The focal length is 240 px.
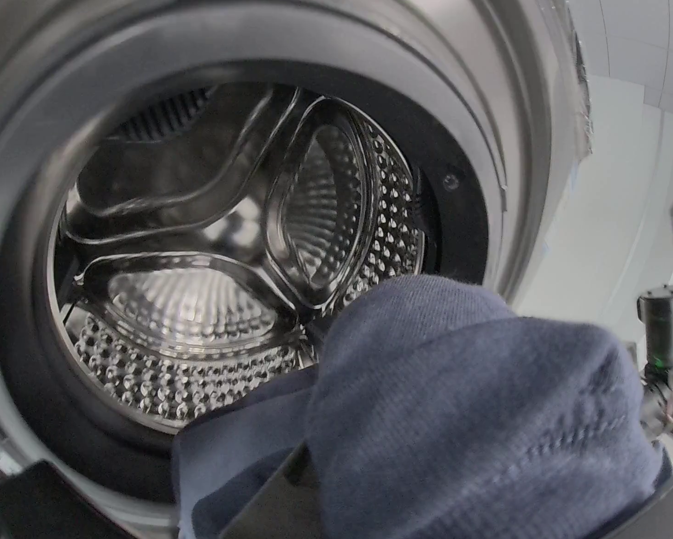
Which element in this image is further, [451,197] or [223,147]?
[223,147]

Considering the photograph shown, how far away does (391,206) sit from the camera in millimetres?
409

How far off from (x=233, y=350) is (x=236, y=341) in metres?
0.02

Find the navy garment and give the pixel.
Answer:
(478, 417)

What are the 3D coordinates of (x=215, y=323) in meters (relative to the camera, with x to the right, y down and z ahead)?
(-0.215, 0.093, 0.398)

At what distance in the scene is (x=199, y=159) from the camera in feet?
0.91

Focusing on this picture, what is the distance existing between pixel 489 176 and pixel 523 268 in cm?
15.5

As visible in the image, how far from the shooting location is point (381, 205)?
0.43m

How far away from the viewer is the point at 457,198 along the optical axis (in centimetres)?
13.4

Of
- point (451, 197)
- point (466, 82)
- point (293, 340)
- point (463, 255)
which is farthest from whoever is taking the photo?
point (293, 340)

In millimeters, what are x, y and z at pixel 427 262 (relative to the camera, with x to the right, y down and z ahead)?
(89, -7, 222)

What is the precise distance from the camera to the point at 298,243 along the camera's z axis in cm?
40.6

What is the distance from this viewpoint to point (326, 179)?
0.40 m

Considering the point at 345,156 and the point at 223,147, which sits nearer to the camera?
the point at 223,147

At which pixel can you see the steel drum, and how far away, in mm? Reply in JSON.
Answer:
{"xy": [219, 269], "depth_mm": 359}

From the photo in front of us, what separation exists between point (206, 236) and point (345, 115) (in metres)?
0.28

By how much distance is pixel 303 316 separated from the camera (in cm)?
48.1

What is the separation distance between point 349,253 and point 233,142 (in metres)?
0.29

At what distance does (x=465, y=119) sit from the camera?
8.4cm
